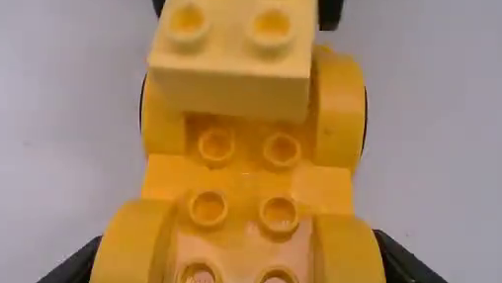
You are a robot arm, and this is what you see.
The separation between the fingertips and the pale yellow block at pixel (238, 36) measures 2.1 inches.
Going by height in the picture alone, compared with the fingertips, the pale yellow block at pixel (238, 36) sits higher.
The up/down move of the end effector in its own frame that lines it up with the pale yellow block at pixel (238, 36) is 2.1 inches up.
